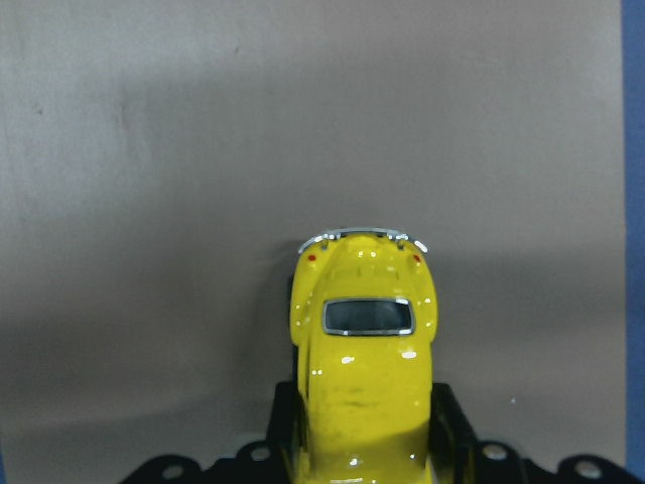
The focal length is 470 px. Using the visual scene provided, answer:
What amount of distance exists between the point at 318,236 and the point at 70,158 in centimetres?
9.1

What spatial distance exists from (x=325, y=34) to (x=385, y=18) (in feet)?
0.07

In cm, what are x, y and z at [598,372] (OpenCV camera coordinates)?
(10.6, 5.2, 18.2)

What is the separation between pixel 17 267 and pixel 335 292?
115mm

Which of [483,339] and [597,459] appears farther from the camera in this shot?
[483,339]

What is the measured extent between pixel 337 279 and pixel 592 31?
129 millimetres

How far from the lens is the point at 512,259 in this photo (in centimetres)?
17.5

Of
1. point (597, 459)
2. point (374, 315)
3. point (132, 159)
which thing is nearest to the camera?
point (597, 459)

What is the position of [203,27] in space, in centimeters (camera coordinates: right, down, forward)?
(-4.2, -7.3, 15.9)

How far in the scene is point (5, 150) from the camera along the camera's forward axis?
160mm

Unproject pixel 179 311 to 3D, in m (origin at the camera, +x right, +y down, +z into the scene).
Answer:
(-0.053, 0.025, 0.170)

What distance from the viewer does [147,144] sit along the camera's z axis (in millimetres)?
162

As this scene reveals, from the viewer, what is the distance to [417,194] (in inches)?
6.65

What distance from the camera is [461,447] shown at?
113mm

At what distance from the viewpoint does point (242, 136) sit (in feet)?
0.54

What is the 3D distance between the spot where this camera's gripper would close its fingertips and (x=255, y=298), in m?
0.05

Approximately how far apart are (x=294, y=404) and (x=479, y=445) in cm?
5.3

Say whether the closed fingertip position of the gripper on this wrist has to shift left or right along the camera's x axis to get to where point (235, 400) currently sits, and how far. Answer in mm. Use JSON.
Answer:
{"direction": "left", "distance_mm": 46}

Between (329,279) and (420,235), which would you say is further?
(420,235)

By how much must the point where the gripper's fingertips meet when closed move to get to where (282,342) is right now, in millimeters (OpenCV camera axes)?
(-28, -21, 13)

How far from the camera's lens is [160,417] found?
0.570ft

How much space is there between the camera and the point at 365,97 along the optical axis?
0.16 m

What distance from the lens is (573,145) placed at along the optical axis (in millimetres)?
171

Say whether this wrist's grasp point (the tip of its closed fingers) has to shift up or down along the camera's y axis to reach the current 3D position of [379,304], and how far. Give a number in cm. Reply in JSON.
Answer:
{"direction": "up", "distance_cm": 4.0}

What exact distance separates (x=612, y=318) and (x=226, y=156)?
15.8 centimetres

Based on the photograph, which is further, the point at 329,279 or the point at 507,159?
the point at 507,159

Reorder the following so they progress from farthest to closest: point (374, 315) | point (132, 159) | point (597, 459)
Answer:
point (132, 159)
point (374, 315)
point (597, 459)
